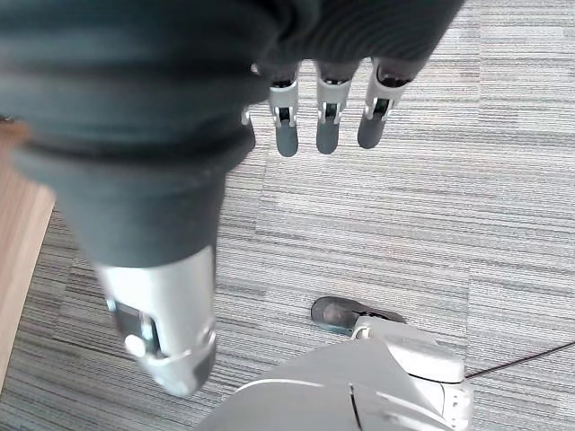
The distance between the lens and the point at column 349, row 325 is 511 millimeters.
The distance between the lens and the point at column 287, row 365 is 145 millimeters.
The distance between the lens and the point at column 552, row 107 is 527 millimeters.
The distance between the lens and the point at column 49, row 114 is 46 millimeters.
The distance between the lens and the point at column 314, row 415 is 96 millimeters.
The distance between the lens and the point at column 409, row 370 is 232 millimeters.
The camera is separated from the point at column 464, row 148 by 545 millimeters.
